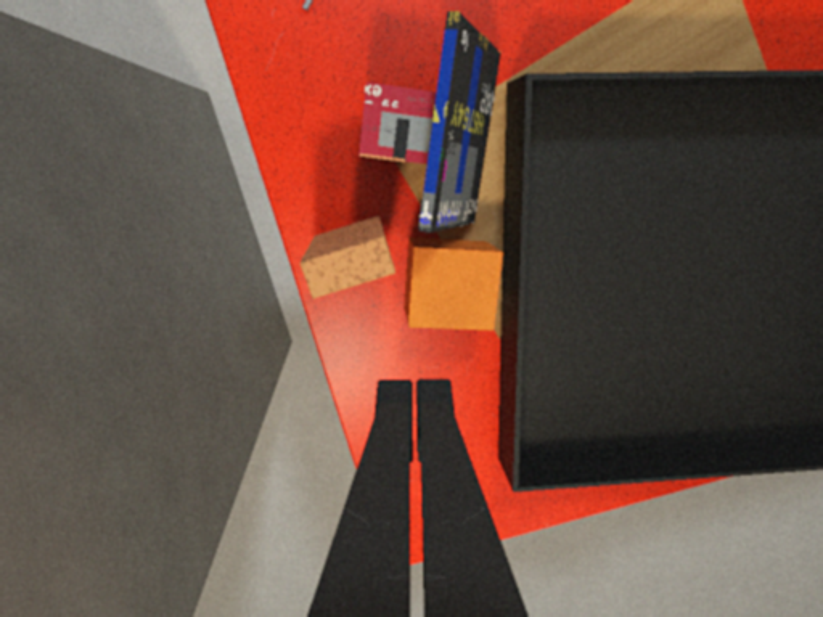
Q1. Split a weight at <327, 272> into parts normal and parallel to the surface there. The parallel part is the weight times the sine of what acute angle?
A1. 0 degrees

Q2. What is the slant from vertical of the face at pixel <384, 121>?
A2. 90 degrees

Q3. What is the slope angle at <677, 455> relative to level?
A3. 90 degrees

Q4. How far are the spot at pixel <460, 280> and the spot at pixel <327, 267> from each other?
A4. 10.8 cm

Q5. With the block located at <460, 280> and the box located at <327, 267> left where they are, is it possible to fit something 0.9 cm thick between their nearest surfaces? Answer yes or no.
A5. yes

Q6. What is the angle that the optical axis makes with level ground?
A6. 73 degrees

